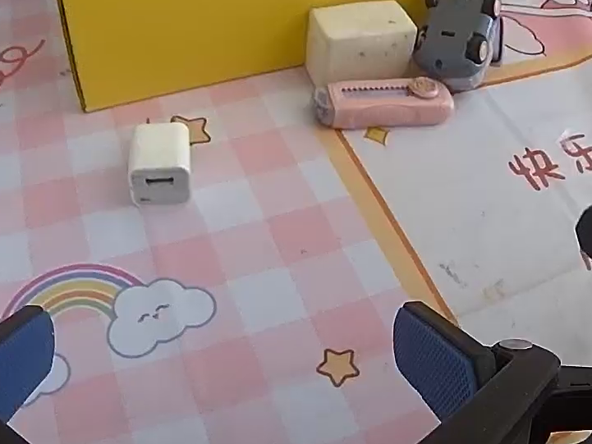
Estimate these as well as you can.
Which way should the camera pan to push the white charger cube seen at x=159, y=165 further from the centre of the view, left or right?

right

Tearing strips off a print of this image starting at its bottom, which of the white charger cube seen at x=159, y=165 or the grey toy car seen at x=459, y=25 is torn away first?

the white charger cube

If x-coordinates increased from the right edge toward the left edge, would the grey toy car seen at x=459, y=25 have a lower x-coordinate than the white charger cube seen at x=159, y=165?

yes

